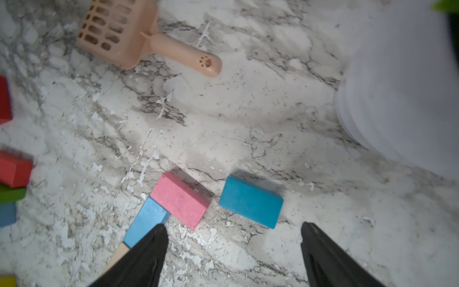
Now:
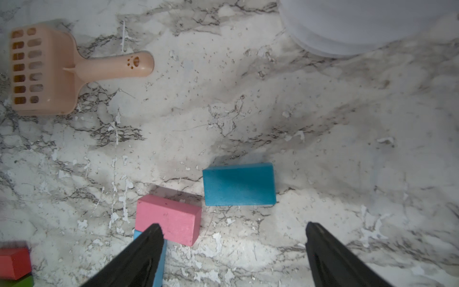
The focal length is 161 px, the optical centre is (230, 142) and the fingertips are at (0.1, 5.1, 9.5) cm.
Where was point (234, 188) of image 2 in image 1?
[247, 202]
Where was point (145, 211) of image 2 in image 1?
[164, 186]
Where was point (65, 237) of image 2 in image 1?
[75, 170]
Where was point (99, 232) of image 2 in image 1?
[110, 181]
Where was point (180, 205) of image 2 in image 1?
[195, 193]
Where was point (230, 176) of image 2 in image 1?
[248, 191]
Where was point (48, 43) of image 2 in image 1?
[140, 6]
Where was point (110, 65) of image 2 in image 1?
[183, 51]
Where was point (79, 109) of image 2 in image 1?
[136, 70]
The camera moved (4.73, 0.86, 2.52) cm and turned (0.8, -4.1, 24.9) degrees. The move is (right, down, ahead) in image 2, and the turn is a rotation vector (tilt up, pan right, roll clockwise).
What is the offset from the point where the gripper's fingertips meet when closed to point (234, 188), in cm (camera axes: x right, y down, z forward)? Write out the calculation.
Match in image 1: (247, 202)
Lens distortion: small
Without the rotation = (247, 202) rotated by (-0.8, 4.1, -24.9) degrees = (283, 190)
Disparity in x = 283 - 234 = 49 px
Pixels from centre = 283 - 230 = 53 px
Depth = (focal length * move right - pixels from centre * move ahead) / disparity = (161 * 4.73 - 53 * 2.52) / 49 = (761.53 - 133.56) / 49 = 627.97 / 49 = 12.8 cm
Right of the camera ~ 0.3 cm
Down from the camera ~ 3.4 cm
Offset = (right, down, depth) - fingertips = (0.3, 3.4, 12.8) - (0.1, 5.1, 9.5) = (0.2, -1.7, 3.3) cm
Between the fingers? no
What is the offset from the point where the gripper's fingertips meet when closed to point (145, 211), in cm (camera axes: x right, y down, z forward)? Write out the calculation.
Match in image 1: (164, 186)
Lens distortion: small
Without the rotation = (164, 186) rotated by (-0.8, 4.1, -24.9) degrees = (201, 208)
Disparity in x = 201 - 145 = 56 px
Pixels from centre = 201 - 230 = -29 px
Depth = (focal length * move right - pixels from centre * move ahead) / disparity = (161 * 4.73 - (-29) * 2.52) / 56 = (761.53 - (-73.08)) / 56 = 834.61 / 56 = 14.9 cm
Right of the camera ~ -7.9 cm
Down from the camera ~ 6.0 cm
Offset = (right, down, depth) - fingertips = (-7.9, 6.0, 14.9) - (0.1, 5.1, 9.5) = (-8.0, 0.9, 5.4) cm
Between the fingers? no
